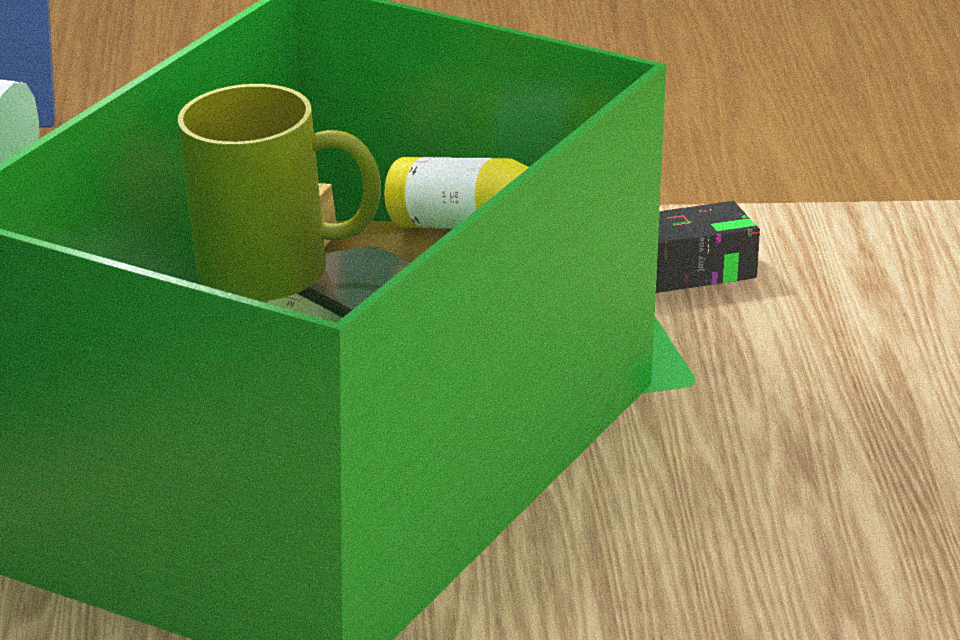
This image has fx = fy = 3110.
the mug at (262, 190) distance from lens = 178 cm
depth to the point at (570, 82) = 189 cm
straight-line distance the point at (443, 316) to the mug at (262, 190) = 17 cm
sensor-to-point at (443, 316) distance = 166 cm
